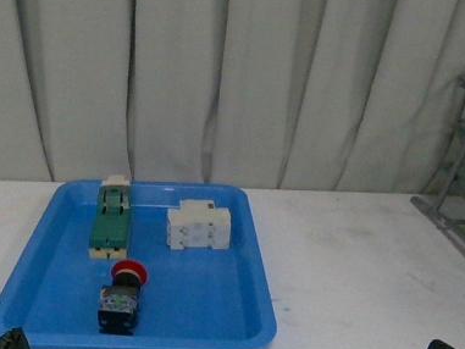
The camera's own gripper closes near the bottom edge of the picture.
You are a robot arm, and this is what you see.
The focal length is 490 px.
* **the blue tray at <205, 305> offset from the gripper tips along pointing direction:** 12.9 in.
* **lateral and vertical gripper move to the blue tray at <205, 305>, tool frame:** Right by 1.0 in; down by 10.0 in.
